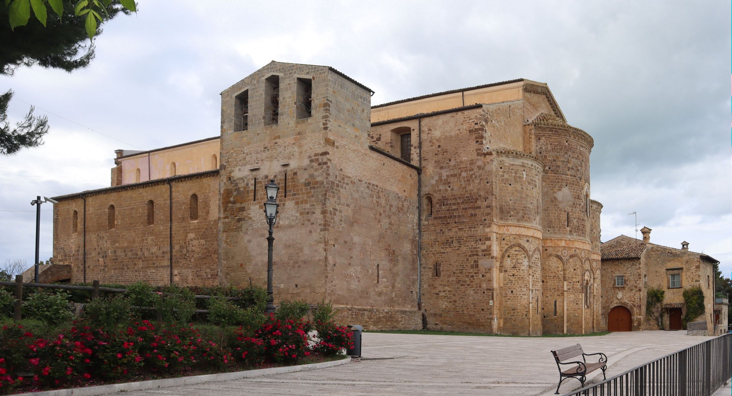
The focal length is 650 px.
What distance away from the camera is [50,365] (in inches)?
375

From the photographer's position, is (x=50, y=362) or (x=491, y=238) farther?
(x=491, y=238)

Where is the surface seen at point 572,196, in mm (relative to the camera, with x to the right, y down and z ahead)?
(11216, -81, 35281)

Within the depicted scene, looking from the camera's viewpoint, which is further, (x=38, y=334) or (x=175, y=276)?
(x=175, y=276)

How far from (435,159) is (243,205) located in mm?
10226

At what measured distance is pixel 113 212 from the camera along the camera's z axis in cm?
3522

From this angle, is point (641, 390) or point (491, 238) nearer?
point (641, 390)

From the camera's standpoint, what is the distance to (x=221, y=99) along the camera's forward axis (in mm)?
31125

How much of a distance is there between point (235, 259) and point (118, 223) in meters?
9.40

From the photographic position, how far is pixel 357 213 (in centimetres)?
2816

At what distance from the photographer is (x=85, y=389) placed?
9.70m

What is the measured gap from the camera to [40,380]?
9.52 meters

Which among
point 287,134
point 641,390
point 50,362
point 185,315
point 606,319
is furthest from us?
point 606,319

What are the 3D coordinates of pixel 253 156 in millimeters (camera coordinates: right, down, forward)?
(-5078, -1875, 29172)

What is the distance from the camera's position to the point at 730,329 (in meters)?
52.8

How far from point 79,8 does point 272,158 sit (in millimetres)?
23181

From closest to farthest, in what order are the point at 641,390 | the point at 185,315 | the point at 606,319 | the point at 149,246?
the point at 641,390 < the point at 185,315 < the point at 149,246 < the point at 606,319

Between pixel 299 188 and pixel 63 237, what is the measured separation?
17.7 m

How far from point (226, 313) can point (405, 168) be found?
1905 cm

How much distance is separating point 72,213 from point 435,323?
2124cm

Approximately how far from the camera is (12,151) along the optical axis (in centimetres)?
1378

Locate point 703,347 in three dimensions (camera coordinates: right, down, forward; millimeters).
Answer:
(6510, 2885, 12516)

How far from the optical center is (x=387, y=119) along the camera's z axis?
37.8 meters
